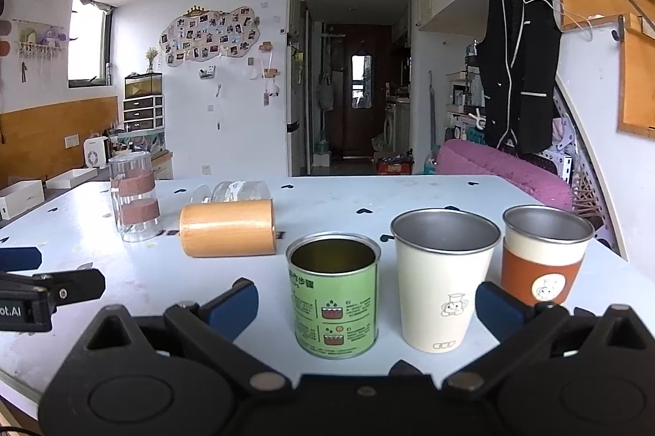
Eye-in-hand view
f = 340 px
Going to the cream cup at (441, 278) after the brown-sleeved cup at (543, 254), would the gripper head left or right? left
In standard pixel coordinates, does the brown-sleeved cup at (543, 254) have a smaller x-coordinate than the cream cup at (441, 278)? no
